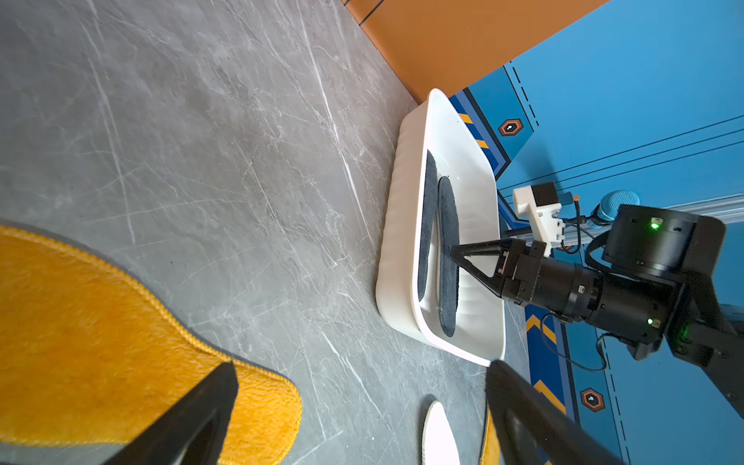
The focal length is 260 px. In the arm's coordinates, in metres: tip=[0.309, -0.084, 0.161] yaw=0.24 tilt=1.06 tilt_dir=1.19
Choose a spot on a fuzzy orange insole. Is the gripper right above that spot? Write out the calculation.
Fuzzy orange insole: at (102, 360)
Spot straight below the gripper: (220, 348)
Error right in the picture ≈ -0.063 m
Error up in the picture ≈ -0.002 m
Picture right, in the arm's axes = (cos(yaw), sin(yaw)) = (cos(0.24), sin(0.24)) = (0.971, 0.238)
Picture up, in the arm's axes = (-sin(yaw), cos(yaw)) = (-0.238, 0.971)
Move = error right × picture right + error up × picture up = -0.063 × (0.971, 0.238) + (-0.002) × (-0.238, 0.971) = (-0.061, -0.017) m
New position = tip + move = (0.309, -0.084) + (-0.061, -0.017) = (0.248, -0.101) m
Distance to move = √((-0.061)² + (-0.017)²) = 0.063 m
Lined up (within 0.02 m)? 0.063 ≥ 0.02, so no
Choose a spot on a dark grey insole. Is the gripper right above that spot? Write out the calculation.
Dark grey insole: at (448, 212)
Spot straight below the gripper: (220, 348)
Error right in the picture ≈ 0.326 m
Error up in the picture ≈ 0.183 m
Picture right, in the arm's axes = (cos(yaw), sin(yaw)) = (cos(0.24), sin(0.24)) = (0.971, 0.238)
Picture up, in the arm's axes = (-sin(yaw), cos(yaw)) = (-0.238, 0.971)
Move = error right × picture right + error up × picture up = 0.326 × (0.971, 0.238) + 0.183 × (-0.238, 0.971) = (0.273, 0.255) m
New position = tip + move = (0.309, -0.084) + (0.273, 0.255) = (0.582, 0.171) m
Distance to move = √(0.273² + 0.255²) = 0.374 m
Lined up (within 0.02 m)? 0.374 ≥ 0.02, so no
